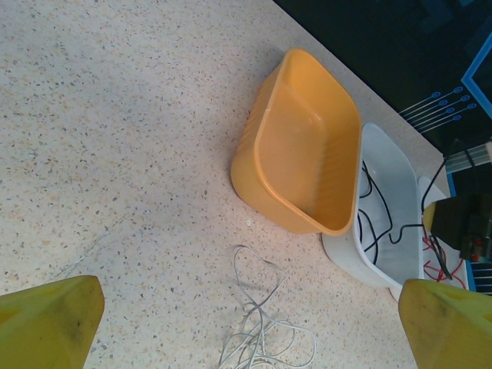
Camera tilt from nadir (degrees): 42
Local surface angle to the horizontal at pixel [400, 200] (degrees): 88
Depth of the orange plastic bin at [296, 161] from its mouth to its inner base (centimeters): 6
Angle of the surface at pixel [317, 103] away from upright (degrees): 10
